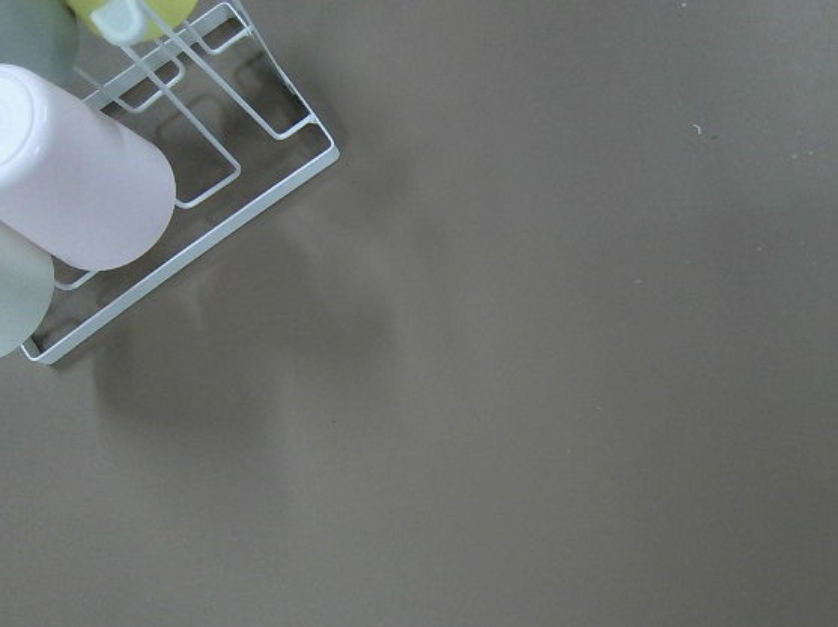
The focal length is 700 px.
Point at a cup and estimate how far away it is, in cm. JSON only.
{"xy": [88, 191], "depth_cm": 31.1}
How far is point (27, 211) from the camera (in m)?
0.300
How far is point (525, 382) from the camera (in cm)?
41.3
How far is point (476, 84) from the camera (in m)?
0.450
